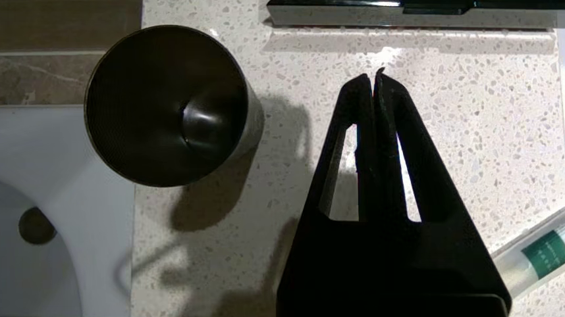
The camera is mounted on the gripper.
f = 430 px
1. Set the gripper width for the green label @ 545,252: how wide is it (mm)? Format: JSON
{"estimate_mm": 28}
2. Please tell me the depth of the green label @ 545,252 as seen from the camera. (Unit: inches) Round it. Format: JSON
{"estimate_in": 11}
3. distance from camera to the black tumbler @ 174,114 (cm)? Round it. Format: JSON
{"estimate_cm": 29}
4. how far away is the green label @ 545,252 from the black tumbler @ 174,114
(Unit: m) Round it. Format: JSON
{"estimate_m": 0.27}
